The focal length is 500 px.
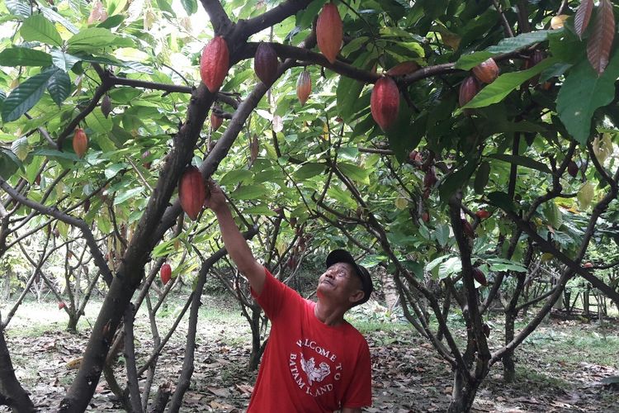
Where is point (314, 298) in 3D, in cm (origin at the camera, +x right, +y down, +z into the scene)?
(9, 191, 1041)

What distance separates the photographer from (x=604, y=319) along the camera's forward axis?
10523mm

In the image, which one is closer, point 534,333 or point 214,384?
point 214,384

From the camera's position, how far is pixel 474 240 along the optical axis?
6.69ft

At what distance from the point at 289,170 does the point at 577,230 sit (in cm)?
183

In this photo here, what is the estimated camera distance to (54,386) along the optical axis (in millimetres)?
3568

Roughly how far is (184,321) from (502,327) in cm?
511

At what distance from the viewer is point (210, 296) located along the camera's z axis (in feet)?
38.0

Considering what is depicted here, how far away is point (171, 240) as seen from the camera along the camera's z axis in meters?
1.51

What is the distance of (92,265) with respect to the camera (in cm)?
976

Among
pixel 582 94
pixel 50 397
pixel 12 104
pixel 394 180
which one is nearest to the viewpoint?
pixel 582 94

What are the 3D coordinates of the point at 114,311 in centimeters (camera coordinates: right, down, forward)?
(-35, 19, 89)

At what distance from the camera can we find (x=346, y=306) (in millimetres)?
2012

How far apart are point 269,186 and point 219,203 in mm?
1262

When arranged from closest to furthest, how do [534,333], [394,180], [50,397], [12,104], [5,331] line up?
[12,104] < [394,180] < [50,397] < [5,331] < [534,333]

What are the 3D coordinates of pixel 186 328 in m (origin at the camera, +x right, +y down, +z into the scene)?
(-1.67, 1.65, 6.79)

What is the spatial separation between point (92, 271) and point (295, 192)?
955cm

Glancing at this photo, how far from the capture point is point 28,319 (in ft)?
23.5

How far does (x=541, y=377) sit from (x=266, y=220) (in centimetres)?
310

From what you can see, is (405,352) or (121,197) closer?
(121,197)

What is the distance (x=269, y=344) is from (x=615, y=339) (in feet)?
25.1

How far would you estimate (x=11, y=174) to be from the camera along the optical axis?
4.90 ft

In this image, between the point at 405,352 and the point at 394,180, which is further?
the point at 405,352
